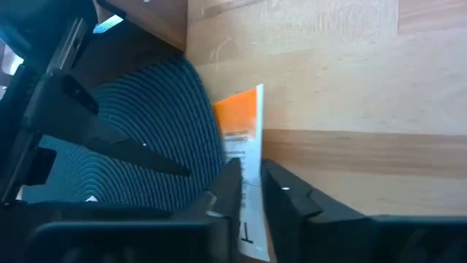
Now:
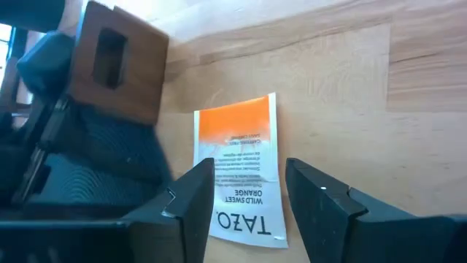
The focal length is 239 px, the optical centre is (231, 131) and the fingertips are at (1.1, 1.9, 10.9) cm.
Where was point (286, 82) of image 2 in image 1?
[295, 22]
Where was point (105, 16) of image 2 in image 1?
out of view
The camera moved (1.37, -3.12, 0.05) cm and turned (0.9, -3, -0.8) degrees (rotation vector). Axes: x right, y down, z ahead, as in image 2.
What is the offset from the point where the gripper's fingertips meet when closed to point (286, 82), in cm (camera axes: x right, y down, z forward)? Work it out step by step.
Match in image 1: (295, 22)
Lens distortion: small
Corrected for the turn = (295, 22) rotated by (-0.9, 3, 0.8) degrees = (310, 26)
Shift in y = 26 − 82 = -56 px
Pixels from centre = 26 − 131 = -105 px
Depth = (focal length × move down − pixels from centre × move ahead) / shift = (239 × (-3.12) − (-105) × 0.05) / (-56) = (-745.68 − (-5.25)) / (-56) = -740.43 / (-56) = 13.2 cm
Right of the camera = (x − centre x) × depth / focal length = (286 − 231) × 13.2 / 239 = 3.0 cm
Down from the camera = (y − centre y) × depth / focal length = (82 − 131) × 13.2 / 239 = -2.7 cm
Offset = (right, down, depth) − fingertips = (3.0, -2.7, 13.2) − (1.1, 1.9, 10.9) = (1.9, -4.6, 2.3) cm
Between the fingers? no
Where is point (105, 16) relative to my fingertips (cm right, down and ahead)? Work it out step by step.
Match in image 1: out of view, so can't triangulate
Depth ≈ 16.7 cm
Right of the camera ≈ -9.0 cm
Down from the camera ≈ -8.1 cm
Offset = (right, down, depth) − fingertips = (-9.0, -8.1, 16.7) − (1.1, 1.9, 10.9) = (-10.1, -10.0, 5.8) cm
Between the fingers? no
